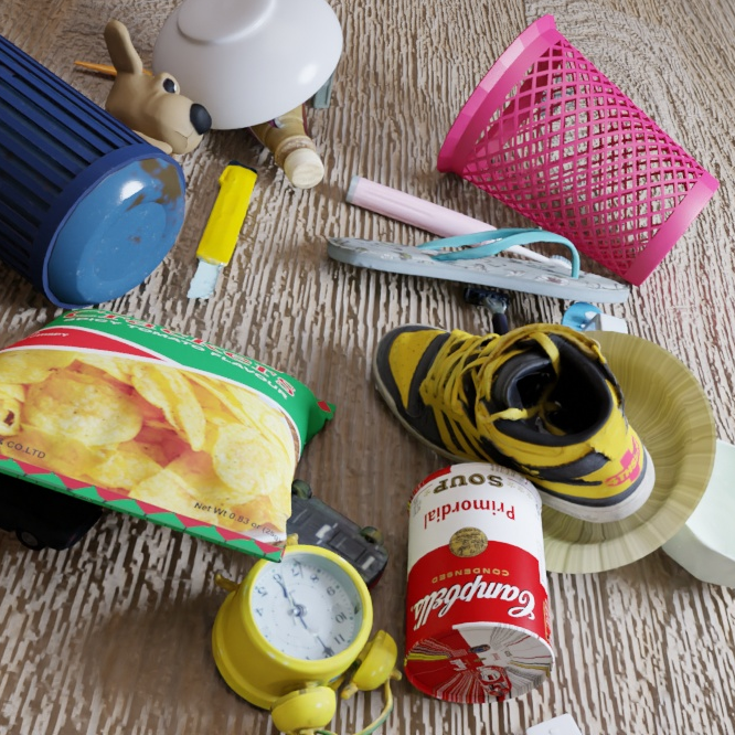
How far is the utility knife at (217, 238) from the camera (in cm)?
82.5
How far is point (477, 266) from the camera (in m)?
0.854
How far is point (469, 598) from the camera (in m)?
0.574
